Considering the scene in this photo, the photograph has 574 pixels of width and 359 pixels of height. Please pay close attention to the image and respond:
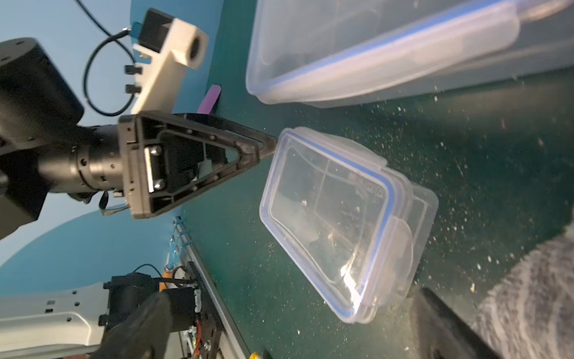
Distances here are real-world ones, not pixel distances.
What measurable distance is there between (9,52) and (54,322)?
12.62 inches

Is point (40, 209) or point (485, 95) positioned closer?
point (485, 95)

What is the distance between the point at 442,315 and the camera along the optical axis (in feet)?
0.285

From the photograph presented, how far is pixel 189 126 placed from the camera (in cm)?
18.6

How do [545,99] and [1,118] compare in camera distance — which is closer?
[545,99]

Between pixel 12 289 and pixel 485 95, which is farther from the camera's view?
pixel 12 289

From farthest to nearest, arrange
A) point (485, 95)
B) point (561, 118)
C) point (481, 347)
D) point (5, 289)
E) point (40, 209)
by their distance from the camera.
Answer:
point (5, 289)
point (40, 209)
point (485, 95)
point (561, 118)
point (481, 347)

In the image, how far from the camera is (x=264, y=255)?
1.172 feet

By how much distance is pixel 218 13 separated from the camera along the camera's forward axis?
0.692 meters

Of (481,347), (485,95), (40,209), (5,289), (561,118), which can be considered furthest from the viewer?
(5,289)

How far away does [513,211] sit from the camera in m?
0.151

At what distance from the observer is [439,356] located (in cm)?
9.0

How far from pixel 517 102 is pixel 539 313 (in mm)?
99

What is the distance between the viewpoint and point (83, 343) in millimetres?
378

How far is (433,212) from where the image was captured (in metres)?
0.185

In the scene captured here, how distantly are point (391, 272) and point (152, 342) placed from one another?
0.123 meters

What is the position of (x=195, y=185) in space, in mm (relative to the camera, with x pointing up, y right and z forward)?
(-3, -66, 199)

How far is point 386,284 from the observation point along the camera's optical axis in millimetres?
160

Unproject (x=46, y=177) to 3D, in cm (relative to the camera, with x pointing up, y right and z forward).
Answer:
(0.2, -20.2, 22.9)

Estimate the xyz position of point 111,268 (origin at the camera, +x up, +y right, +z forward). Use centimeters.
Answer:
(-21.0, -45.7, 73.3)

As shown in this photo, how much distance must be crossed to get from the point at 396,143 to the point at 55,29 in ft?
2.408

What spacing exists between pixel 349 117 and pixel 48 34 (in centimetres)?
68.7

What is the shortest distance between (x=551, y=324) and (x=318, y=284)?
0.112 meters
